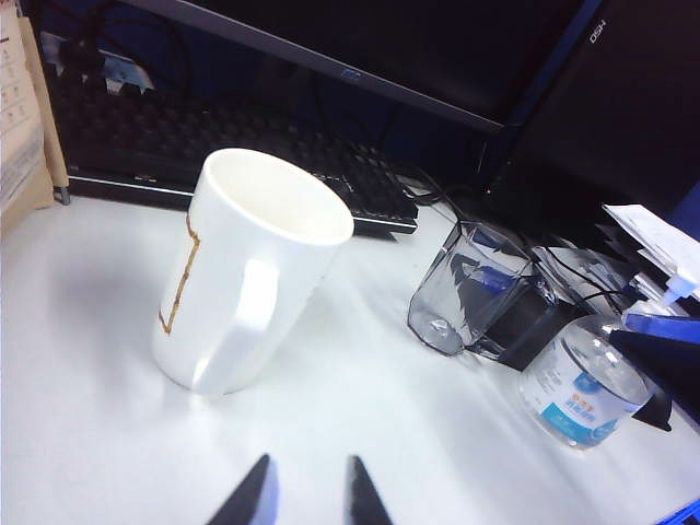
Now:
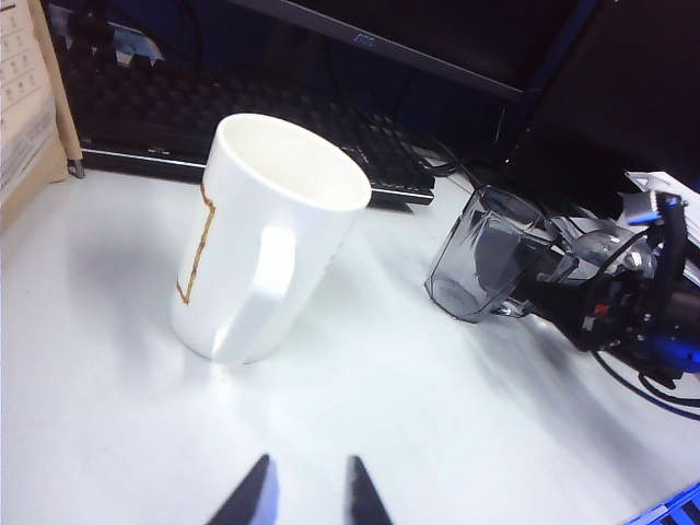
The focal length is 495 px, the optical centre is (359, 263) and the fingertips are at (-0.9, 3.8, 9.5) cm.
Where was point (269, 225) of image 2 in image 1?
[252, 258]
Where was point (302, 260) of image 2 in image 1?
[284, 294]
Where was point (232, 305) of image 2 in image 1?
[214, 337]
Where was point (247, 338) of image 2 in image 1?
[228, 370]
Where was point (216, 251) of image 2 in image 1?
[199, 283]
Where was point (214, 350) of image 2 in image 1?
[195, 381]
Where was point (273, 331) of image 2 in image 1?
[255, 362]
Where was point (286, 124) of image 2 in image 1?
[271, 158]
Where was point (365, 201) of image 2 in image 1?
[348, 235]
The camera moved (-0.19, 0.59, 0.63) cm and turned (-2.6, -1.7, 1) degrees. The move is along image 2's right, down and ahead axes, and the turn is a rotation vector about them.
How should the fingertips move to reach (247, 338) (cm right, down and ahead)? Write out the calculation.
In image 1: (228, 370)
Lens distortion: small
Corrected for the turn = (228, 370) rotated by (2.6, 1.7, -1) degrees = (246, 348)
Disparity in y = 348 - 338 = 10 px
Pixels from centre = 348 - 263 = 85 px
Depth = (focal length * move down - pixels from centre * move ahead) / disparity = (495 * 0.59 - 85 * 0.63) / 10 = (292.05 - 53.55) / 10 = 238.5 / 10 = 23.9 cm
Right of the camera = (x - centre x) * depth / focal length = (247 - 359) * 23.9 / 495 = -5.4 cm
Down from the camera = (y - centre y) * depth / focal length = (338 - 263) * 23.9 / 495 = 3.6 cm
Offset = (right, down, depth) - fingertips = (-5.4, 3.6, 23.9) - (-0.9, 3.8, 9.5) = (-4.5, -0.2, 14.4) cm
Between the fingers? no
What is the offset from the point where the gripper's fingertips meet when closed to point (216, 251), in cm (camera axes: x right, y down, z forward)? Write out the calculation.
In image 1: (199, 283)
Lens distortion: small, but the shift is too small to rely on once the turn is undone
Depth by eye ~ 24.5 cm
Right of the camera = (x - centre x) * depth / focal length = (216 - 359) * 24.5 / 495 = -7.1 cm
Down from the camera = (y - centre y) * depth / focal length = (251 - 263) * 24.5 / 495 = -0.6 cm
Offset = (right, down, depth) - fingertips = (-7.1, -0.6, 24.5) - (-0.9, 3.8, 9.5) = (-6.2, -4.4, 15.0) cm
Between the fingers? no
